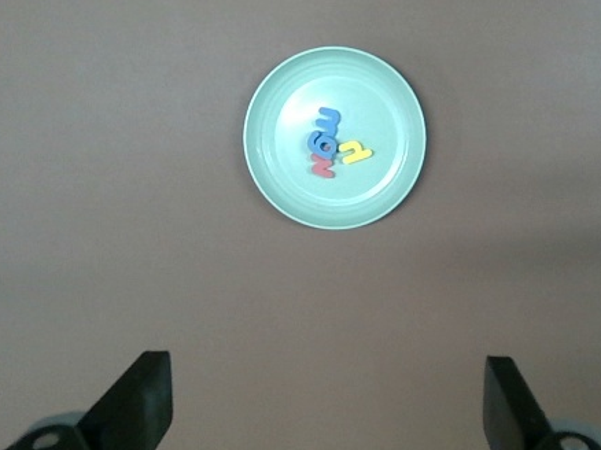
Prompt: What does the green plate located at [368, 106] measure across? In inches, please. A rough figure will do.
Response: 8 inches

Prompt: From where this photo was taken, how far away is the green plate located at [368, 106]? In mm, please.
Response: 594 millimeters

